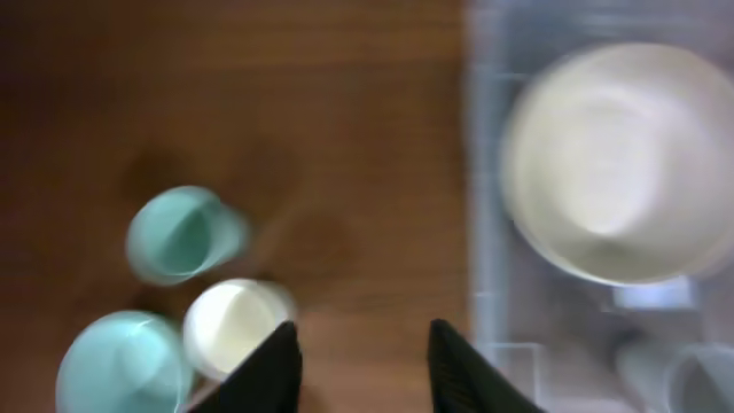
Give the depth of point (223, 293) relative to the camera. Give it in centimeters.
Approximately 32.7 cm
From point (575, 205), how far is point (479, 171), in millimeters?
Approximately 97 mm
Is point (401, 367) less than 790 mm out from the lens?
Yes
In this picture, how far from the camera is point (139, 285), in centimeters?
Approximately 40.3 cm
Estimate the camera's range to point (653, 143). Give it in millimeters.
Approximately 349 mm
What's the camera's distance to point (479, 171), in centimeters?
Approximately 39.2 cm
